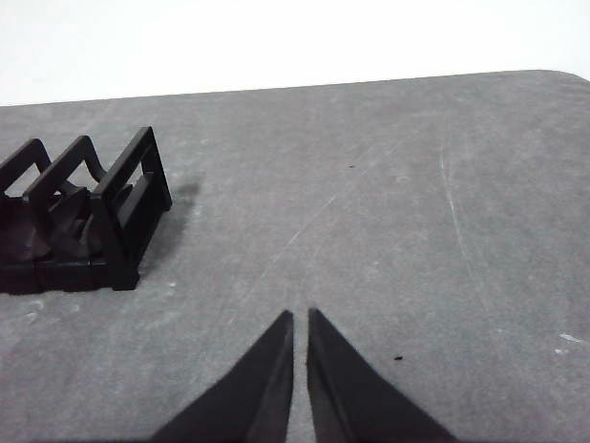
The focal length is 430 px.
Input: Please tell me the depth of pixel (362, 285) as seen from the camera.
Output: 29.9 cm
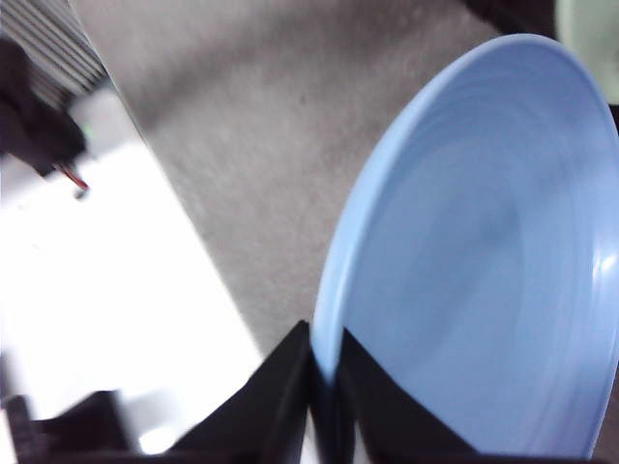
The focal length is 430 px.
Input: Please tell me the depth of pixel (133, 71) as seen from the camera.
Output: 47.9 cm
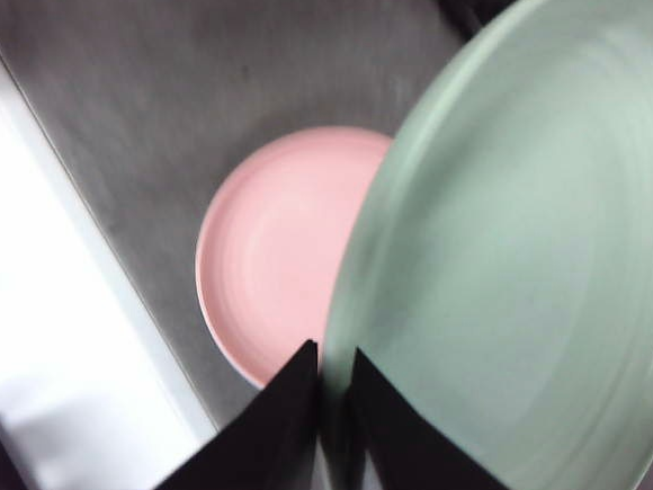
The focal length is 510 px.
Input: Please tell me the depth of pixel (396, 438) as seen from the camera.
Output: 7.9 cm
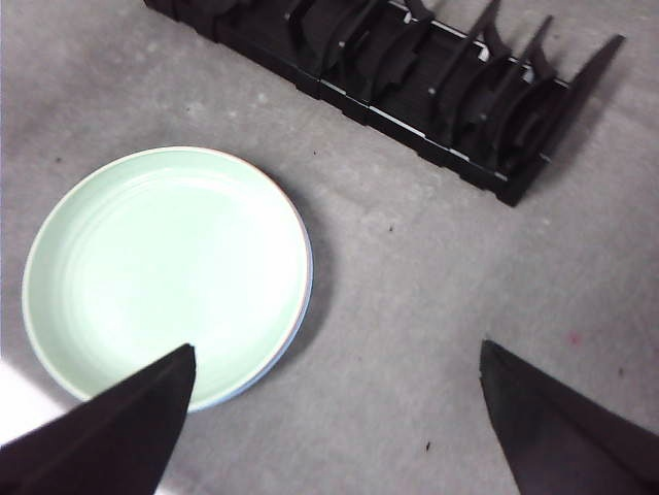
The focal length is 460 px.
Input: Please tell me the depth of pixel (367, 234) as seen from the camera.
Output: 37.7 cm
